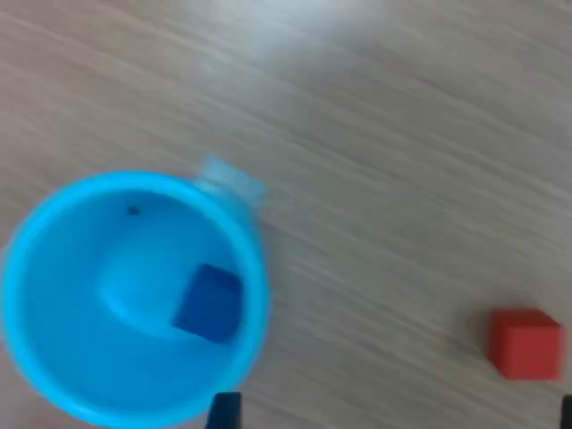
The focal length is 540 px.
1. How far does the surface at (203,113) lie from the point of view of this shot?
264 millimetres
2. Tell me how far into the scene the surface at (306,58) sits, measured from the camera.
257 millimetres
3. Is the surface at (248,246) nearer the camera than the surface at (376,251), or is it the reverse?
The surface at (248,246)
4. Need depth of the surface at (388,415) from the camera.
283 millimetres
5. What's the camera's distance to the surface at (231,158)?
266 millimetres
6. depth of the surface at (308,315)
277 millimetres
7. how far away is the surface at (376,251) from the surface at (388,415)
86 millimetres
